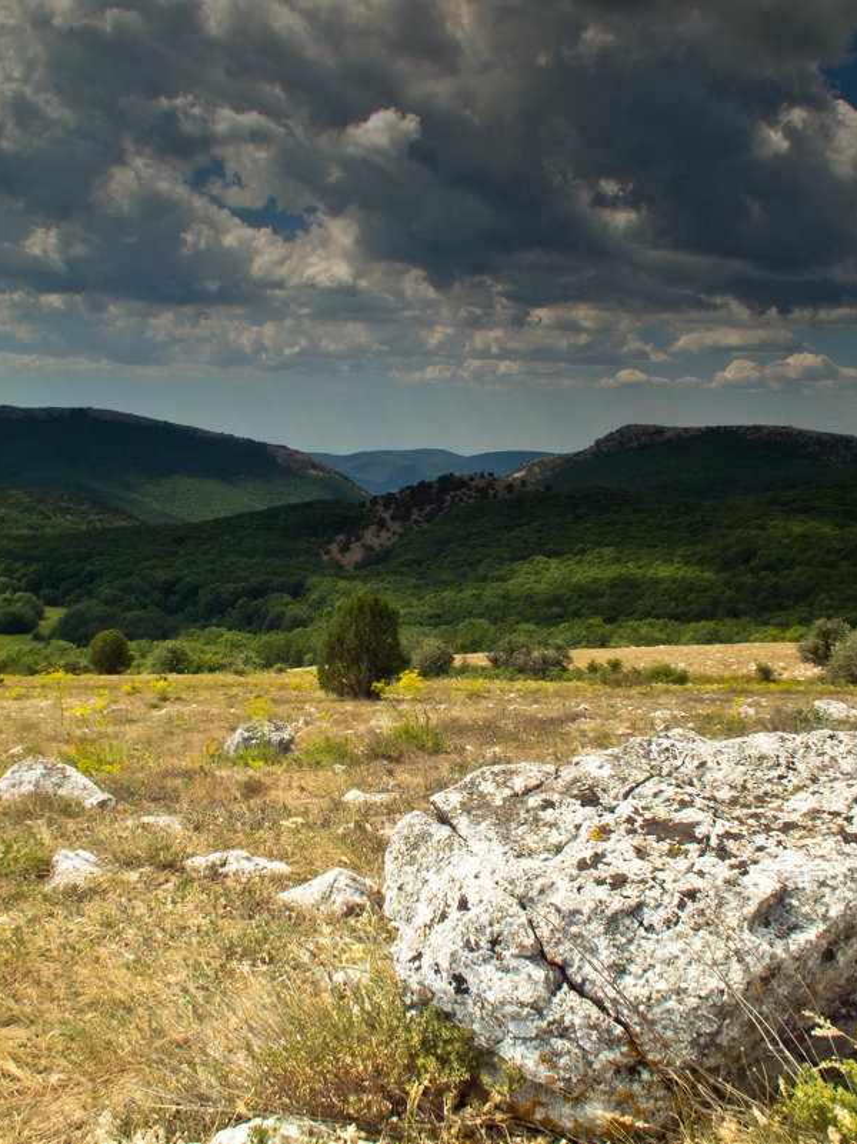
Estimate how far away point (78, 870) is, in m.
4.77
